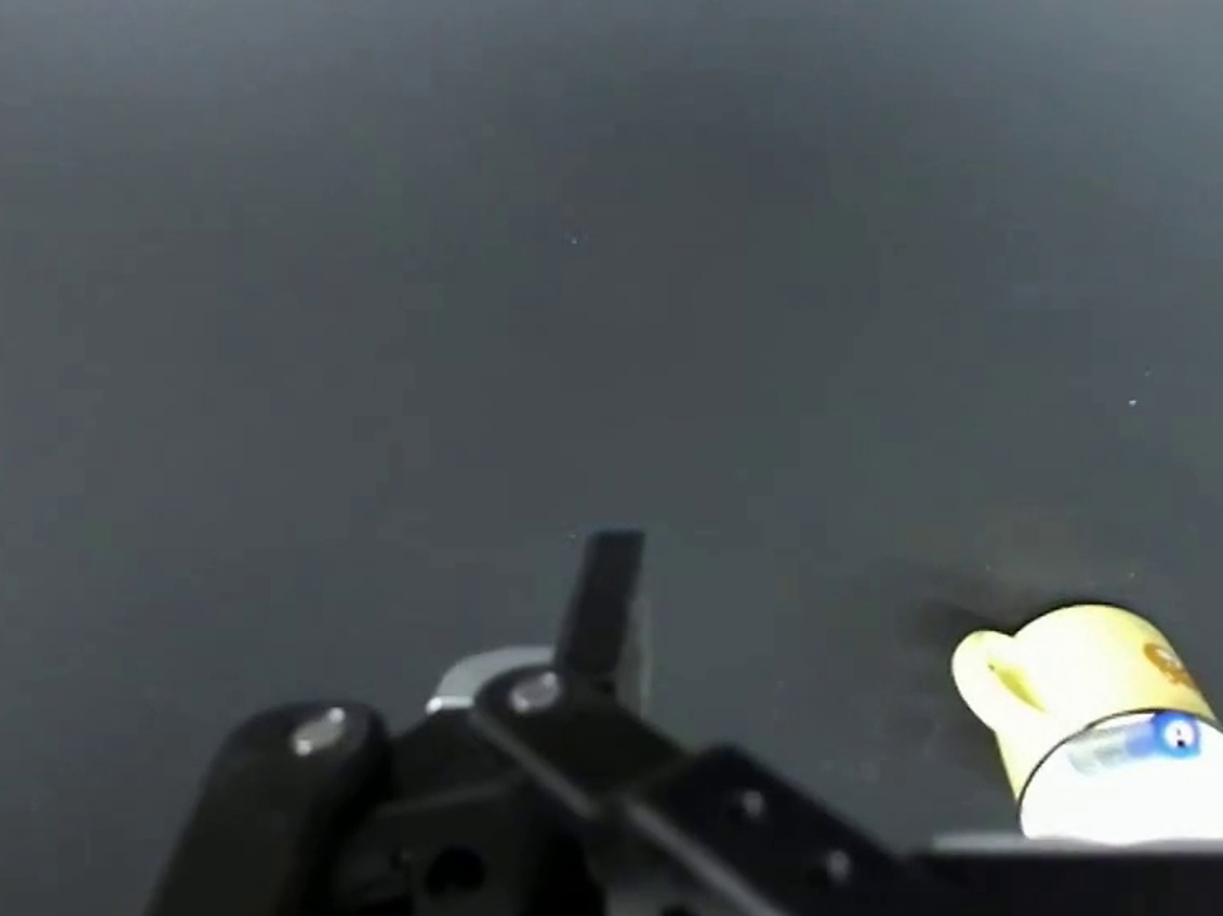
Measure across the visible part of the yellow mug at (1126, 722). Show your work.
Actual size ≈ 8.7 cm
Opposite edges: (1008, 777), (1197, 690)
Size in the image = √((1197 − 1008)² + (777 − 690)²) = 208 px
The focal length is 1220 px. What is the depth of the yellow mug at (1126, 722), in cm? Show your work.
Depth = focal length × actual size ÷ size in the image = 1220 × 8.7 ÷ 208 = 51.0 cm
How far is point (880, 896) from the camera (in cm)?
8.2
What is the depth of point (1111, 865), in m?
0.095
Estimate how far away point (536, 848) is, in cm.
11.5
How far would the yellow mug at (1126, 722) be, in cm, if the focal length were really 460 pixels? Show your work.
Depth = focal length × actual size ÷ size in the image = 460 × 8.7 ÷ 208 = 19.2 cm
